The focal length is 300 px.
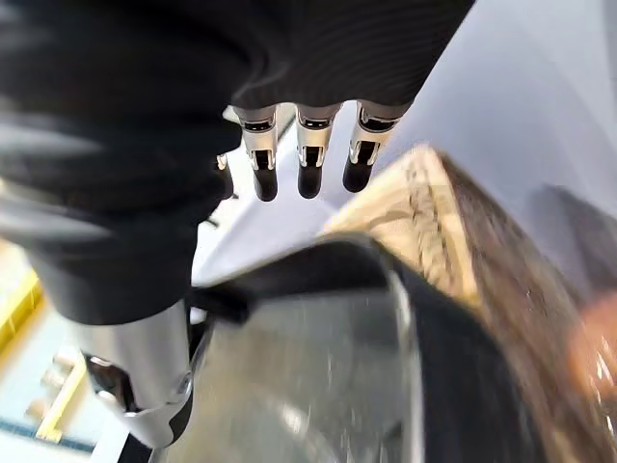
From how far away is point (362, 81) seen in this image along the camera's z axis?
8.2 centimetres

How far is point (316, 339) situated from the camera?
0.447 feet

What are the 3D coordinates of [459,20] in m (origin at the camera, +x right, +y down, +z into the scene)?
(0.037, -0.051, 0.069)

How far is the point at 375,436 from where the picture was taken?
0.322ft

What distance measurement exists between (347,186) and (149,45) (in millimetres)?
124

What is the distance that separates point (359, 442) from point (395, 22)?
4.66 inches

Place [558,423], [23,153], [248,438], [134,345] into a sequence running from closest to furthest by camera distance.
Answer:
[23,153], [134,345], [558,423], [248,438]

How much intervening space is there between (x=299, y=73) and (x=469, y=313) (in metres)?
0.082

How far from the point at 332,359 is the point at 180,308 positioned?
0.075 m

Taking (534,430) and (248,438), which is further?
(248,438)

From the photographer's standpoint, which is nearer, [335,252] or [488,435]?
[488,435]

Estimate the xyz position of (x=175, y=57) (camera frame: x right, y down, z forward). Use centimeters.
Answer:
(-1.8, -2.8, 4.6)

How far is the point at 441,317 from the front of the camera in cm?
7.5

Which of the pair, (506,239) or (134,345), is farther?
(506,239)

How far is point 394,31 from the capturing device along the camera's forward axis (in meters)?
0.067

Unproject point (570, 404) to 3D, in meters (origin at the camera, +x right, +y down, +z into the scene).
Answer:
(0.100, 0.058, 0.109)

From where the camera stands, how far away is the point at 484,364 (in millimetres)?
76

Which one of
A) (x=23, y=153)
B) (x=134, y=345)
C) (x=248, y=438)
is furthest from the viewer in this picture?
(x=248, y=438)

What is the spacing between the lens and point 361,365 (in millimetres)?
113

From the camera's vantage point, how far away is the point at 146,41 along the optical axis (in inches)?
1.68

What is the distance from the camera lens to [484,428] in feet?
0.208

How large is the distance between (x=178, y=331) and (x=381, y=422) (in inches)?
2.80
